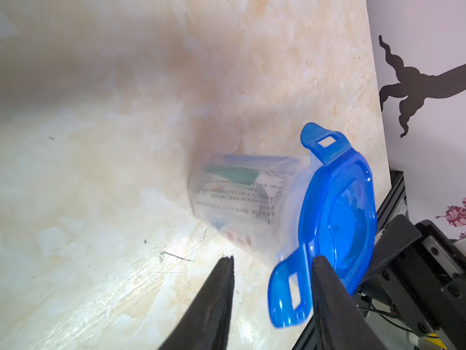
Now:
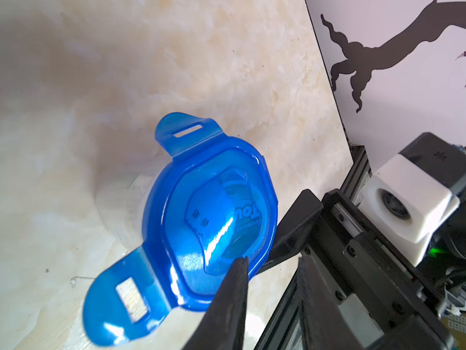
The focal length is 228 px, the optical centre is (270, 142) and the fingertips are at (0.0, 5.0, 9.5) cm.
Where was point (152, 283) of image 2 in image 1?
[306, 279]
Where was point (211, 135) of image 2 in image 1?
[344, 148]
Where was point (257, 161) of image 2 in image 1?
[368, 177]
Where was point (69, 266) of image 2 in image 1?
[160, 241]
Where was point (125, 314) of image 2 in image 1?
[290, 302]
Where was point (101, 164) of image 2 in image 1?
[195, 152]
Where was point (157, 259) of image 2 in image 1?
[313, 260]
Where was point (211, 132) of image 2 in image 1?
[344, 145]
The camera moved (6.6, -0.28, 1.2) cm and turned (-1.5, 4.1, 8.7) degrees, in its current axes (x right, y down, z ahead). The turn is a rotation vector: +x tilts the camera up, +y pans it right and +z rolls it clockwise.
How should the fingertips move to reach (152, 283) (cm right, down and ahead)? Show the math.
Match in image 1: (306, 279)
Lens distortion: small
Without the rotation = (306, 279) rotated by (1.5, -4.1, -8.7) degrees = (308, 264)
Shift in x = 308 − 152 = 156 px
Pixels from centre = 308 − 270 = 38 px
Depth = (focal length × move right − pixels from centre × move ahead) ÷ shift = (228 × 6.6 − 38 × 1.2) ÷ 156 = (1504.8 − 45.6) ÷ 156 = 1459.2 ÷ 156 = 9.4 cm
Right of the camera ≈ -4.9 cm
Down from the camera ≈ 5.5 cm
From the fingertips = (right, down, depth) − fingertips = (-4.9, 5.5, 9.4) − (0.0, 5.0, 9.5) = (-4.9, 0.5, -0.1) cm
Between the fingers? maybe
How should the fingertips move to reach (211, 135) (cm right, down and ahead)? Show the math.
Match in image 1: (344, 148)
Lens distortion: small
Without the rotation = (344, 148) rotated by (1.5, -4.1, -8.7) degrees = (326, 132)
Shift in x = 326 − 211 = 115 px
Pixels from centre = 326 − 270 = 56 px
Depth = (focal length × move right − pixels from centre × move ahead) ÷ shift = (228 × 6.6 − 56 × 1.2) ÷ 115 = (1504.8 − 67.2) ÷ 115 = 1437.6 ÷ 115 = 12.5 cm
Right of the camera = (x − centre x) × depth ÷ focal length = (211 − 270) × 12.5 ÷ 228 = -3.2 cm
Down from the camera = (y − centre y) × depth ÷ focal length = (135 − 142) × 12.5 ÷ 228 = -0.4 cm
From the fingertips = (right, down, depth) − fingertips = (-3.2, -0.4, 12.5) − (0.0, 5.0, 9.5) = (-3.2, -5.4, 3.0) cm
Between the fingers? no
